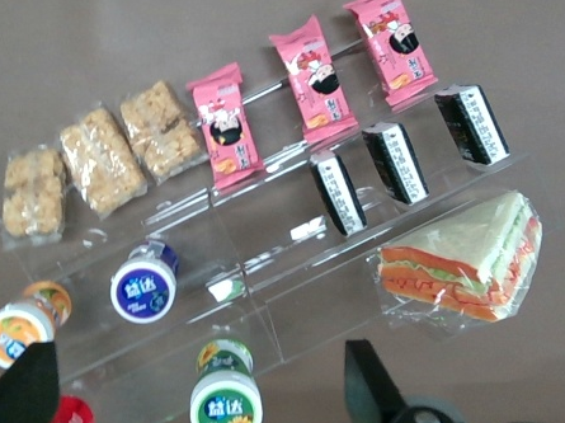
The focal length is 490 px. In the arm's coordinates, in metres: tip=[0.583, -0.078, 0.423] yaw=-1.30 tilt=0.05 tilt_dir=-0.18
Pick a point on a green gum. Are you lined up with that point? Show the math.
Green gum: pixel (226, 405)
Going straight down, the gripper lands at: (223, 191)
Gap right in the picture ~ 0.001 m
Gap up in the picture ~ -0.138 m
Picture right, in the arm's axes = (cos(yaw), sin(yaw)) = (cos(-1.30), sin(-1.30)) = (0.267, -0.964)
Picture up, in the arm's axes = (-sin(yaw), cos(yaw)) = (0.964, 0.267)
Move = gap right * picture right + gap up * picture up = 0.001 * (0.267, -0.964) + (-0.138) * (0.964, 0.267) = (-0.133, -0.038) m
Goal = tip + move = (0.583, -0.078) + (-0.133, -0.038) = (0.450, -0.116) m
Length of the move = sqrt((-0.133)**2 + (-0.038)**2) = 0.138 m
Lined up (within 0.02 m)? 0.138 >= 0.02, so no
